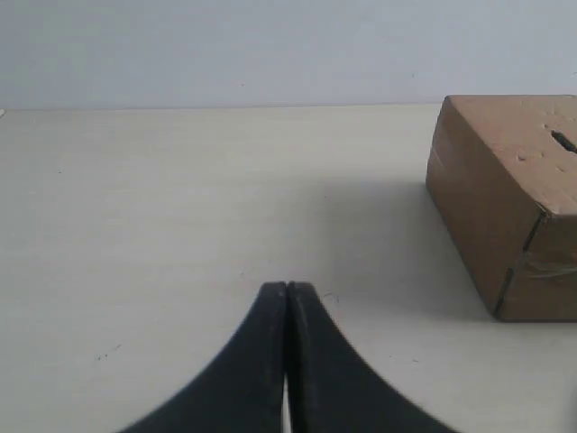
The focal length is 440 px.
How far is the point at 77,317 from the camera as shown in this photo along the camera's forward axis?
340 mm

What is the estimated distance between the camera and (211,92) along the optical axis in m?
0.666

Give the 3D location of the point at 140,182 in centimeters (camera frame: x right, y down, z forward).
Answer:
(-16.4, -1.5, 49.9)

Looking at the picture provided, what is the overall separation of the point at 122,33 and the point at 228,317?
0.451m

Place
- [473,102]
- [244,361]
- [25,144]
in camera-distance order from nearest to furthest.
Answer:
[244,361]
[473,102]
[25,144]

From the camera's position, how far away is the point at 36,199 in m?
0.471

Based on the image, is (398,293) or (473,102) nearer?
(398,293)

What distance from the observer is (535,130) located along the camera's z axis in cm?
37.2

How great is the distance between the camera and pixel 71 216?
44.5 centimetres

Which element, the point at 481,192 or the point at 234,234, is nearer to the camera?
the point at 481,192

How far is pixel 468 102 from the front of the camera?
1.378ft

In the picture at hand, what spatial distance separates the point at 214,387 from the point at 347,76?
0.638 meters

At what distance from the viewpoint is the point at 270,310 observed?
0.097m

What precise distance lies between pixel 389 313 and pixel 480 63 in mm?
479

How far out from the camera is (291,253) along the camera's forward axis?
40.0cm

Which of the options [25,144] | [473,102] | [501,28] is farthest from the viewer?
[501,28]

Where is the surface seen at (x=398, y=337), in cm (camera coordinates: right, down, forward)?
(8.1, 10.2, 32.3)

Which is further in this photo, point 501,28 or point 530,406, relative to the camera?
point 501,28

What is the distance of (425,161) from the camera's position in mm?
538

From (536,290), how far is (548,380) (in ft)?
0.192

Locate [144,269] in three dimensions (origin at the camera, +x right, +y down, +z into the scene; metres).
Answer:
(-0.122, 0.063, 0.383)

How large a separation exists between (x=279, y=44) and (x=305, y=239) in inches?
13.17

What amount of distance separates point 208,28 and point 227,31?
26 mm
